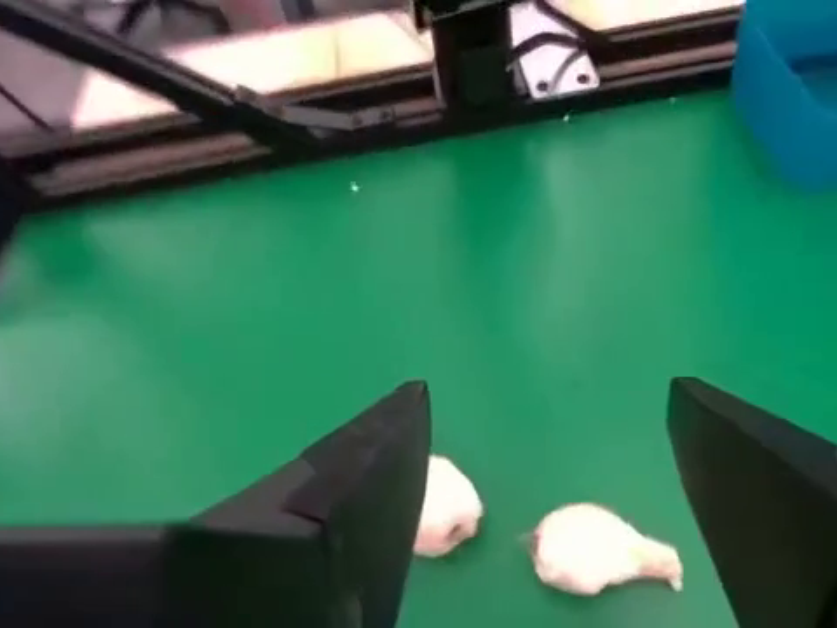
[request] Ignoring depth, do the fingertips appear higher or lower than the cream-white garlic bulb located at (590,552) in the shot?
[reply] Higher
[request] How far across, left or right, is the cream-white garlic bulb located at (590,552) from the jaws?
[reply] Right by 3.4 centimetres
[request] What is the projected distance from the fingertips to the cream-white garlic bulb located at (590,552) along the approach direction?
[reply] Approx. 9.8 centimetres
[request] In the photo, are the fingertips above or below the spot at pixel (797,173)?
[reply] Below
